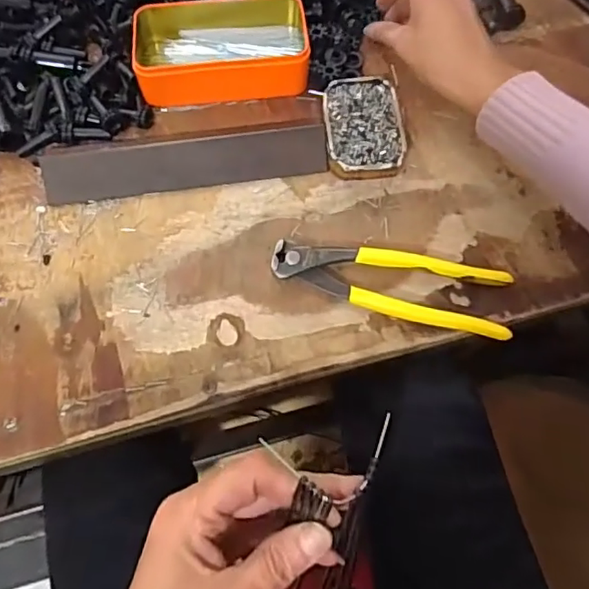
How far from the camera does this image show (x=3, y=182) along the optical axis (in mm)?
422

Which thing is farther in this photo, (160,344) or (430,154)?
(430,154)

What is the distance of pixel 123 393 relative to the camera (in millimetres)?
383

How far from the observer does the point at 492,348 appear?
1115 mm

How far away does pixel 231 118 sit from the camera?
1.460 feet

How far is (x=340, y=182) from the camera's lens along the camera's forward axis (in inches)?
16.99

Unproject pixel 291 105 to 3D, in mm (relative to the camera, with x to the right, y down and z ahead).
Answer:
(-4, -165, 451)

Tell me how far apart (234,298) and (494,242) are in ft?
0.646

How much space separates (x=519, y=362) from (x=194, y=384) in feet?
2.769

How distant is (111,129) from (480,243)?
0.989ft

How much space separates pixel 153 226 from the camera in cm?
41.6

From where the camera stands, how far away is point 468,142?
0.446 m

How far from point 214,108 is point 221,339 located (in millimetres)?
195

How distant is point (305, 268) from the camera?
39.9 cm

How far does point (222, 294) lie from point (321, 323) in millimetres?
74

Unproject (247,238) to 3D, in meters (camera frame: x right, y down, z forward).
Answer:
(-0.037, -0.047, 0.417)

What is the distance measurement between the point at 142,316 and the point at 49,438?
92mm

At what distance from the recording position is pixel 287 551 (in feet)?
0.971

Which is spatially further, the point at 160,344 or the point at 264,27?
the point at 264,27

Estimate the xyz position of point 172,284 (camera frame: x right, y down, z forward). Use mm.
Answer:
(-90, -12, 406)
